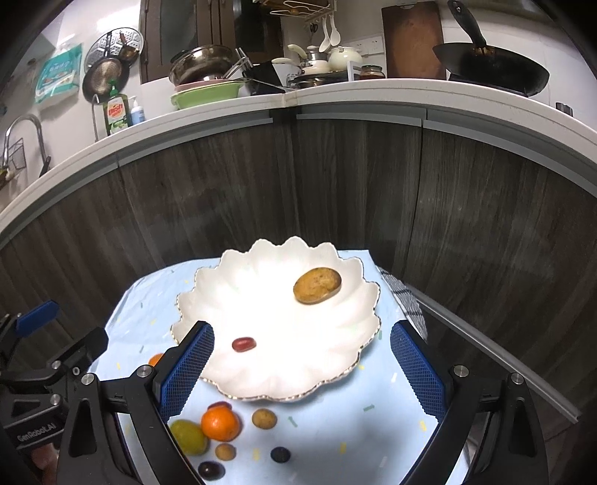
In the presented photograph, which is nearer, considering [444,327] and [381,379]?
[381,379]

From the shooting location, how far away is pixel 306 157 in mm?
556

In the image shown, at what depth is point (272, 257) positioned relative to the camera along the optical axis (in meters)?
0.409

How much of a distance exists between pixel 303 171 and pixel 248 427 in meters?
0.583

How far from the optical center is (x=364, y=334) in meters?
0.261

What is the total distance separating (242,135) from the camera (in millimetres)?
498

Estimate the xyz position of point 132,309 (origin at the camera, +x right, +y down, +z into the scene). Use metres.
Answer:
(-0.348, 0.109, 0.367)

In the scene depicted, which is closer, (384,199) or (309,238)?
(384,199)

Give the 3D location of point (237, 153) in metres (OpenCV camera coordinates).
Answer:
(-0.162, -0.256, 0.512)

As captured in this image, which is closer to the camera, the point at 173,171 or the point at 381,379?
the point at 381,379

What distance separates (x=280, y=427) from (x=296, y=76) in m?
1.260

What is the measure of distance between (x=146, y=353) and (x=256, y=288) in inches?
9.10

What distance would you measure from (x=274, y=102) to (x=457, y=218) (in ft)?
1.595

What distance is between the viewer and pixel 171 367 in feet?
0.228

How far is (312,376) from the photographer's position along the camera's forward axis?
0.832 ft

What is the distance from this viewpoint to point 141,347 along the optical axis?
0.299 metres

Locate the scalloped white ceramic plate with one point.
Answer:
(276, 321)

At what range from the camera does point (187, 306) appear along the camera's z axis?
305mm
